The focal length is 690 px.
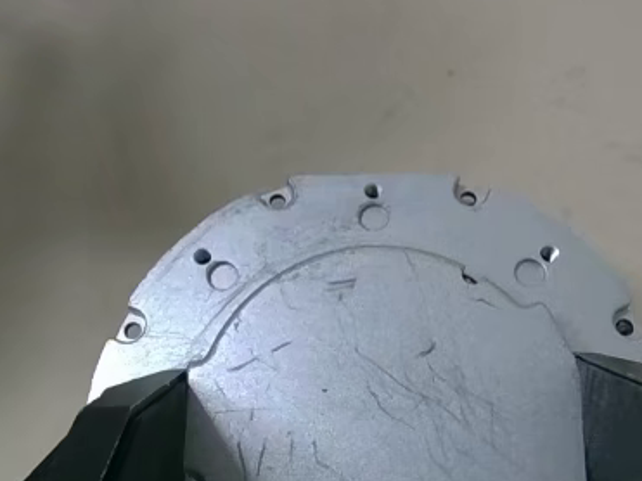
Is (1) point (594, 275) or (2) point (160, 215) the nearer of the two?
(1) point (594, 275)

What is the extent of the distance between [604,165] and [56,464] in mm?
122

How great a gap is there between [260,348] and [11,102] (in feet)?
0.341

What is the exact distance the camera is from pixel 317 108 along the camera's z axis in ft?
0.513

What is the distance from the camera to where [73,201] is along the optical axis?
15.1 centimetres

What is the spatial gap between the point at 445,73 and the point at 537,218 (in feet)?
0.204

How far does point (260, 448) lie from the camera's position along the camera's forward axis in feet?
0.305

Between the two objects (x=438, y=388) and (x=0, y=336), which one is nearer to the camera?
(x=438, y=388)

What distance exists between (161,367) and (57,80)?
0.316 ft

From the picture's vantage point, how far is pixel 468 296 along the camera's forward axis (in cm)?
10.0

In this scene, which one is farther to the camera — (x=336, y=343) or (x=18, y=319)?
(x=18, y=319)

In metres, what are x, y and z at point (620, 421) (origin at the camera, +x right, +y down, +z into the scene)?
(0.037, 0.023, 0.084)

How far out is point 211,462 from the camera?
0.093m

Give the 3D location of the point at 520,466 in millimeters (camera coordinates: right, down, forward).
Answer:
(27, 31, 90)

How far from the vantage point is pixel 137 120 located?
0.520 feet

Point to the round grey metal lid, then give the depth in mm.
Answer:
(360, 431), 93 mm

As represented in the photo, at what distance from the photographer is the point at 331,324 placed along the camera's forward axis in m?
0.099

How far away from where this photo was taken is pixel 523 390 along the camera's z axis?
9.4 cm
